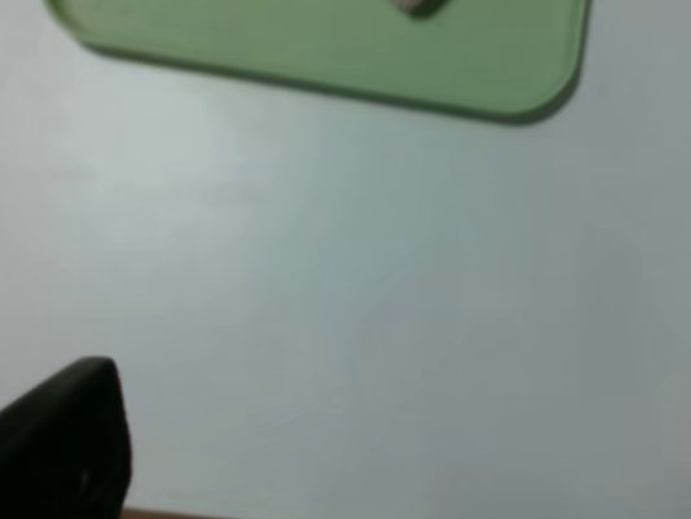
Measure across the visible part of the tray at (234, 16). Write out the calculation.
True size ≈ 26.4 cm
Opposite edges: (54, 11), (588, 11)
Size in the image = 588 - 54 = 534 px
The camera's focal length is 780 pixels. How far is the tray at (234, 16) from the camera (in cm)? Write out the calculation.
Distance from the camera = focal length · true size / size in the image = 780 · 26.4 / 534 = 38.6 cm
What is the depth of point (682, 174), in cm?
38.9
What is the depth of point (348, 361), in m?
0.375
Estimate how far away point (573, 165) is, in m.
0.389
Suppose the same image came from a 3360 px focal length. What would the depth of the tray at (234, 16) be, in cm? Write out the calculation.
Distance from the camera = focal length · true size / size in the image = 3360 · 26.4 / 534 = 166.1 cm
